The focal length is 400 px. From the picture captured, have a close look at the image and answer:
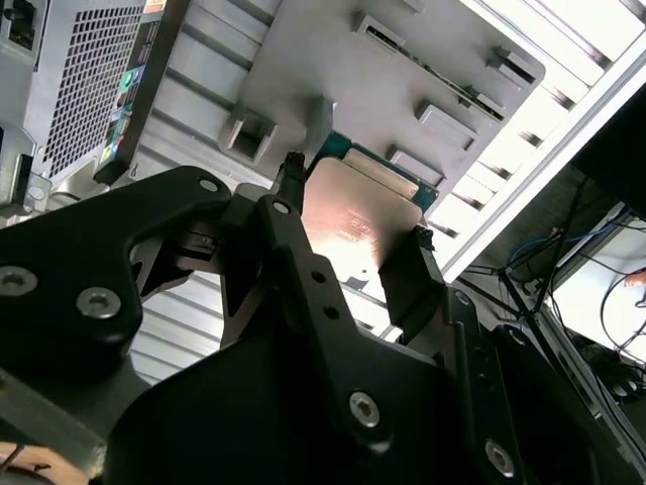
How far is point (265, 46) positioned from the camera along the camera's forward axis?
0.328 m

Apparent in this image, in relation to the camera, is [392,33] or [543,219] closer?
[392,33]

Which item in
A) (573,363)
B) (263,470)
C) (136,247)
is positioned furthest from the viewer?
(573,363)

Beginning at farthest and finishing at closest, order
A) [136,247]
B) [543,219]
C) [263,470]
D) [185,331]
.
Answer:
[543,219], [185,331], [136,247], [263,470]

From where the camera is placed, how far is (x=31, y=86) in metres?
0.189

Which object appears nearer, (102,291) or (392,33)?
(102,291)

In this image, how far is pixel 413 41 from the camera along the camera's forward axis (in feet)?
1.058

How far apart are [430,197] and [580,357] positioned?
1233 mm

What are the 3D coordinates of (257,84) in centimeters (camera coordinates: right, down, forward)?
(-5.4, -13.4, 34.4)

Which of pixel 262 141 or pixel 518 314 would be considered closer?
pixel 262 141

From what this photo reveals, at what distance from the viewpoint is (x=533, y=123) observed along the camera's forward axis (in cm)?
36.3

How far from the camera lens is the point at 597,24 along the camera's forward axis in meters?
0.319

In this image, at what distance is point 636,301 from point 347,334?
5.690 feet

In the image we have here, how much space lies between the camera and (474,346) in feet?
0.305

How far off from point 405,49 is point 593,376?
1137 mm

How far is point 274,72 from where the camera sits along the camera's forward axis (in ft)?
1.109

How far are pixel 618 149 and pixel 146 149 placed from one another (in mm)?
1258

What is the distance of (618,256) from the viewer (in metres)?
1.283

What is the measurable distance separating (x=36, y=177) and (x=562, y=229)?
1497 millimetres

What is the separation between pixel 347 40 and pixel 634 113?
1187 mm

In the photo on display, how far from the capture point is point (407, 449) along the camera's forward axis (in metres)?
0.065

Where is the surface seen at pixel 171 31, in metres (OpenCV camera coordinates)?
(-0.118, -0.165, 0.313)

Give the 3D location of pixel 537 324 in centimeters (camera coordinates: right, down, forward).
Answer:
(60.1, 23.4, 110.5)
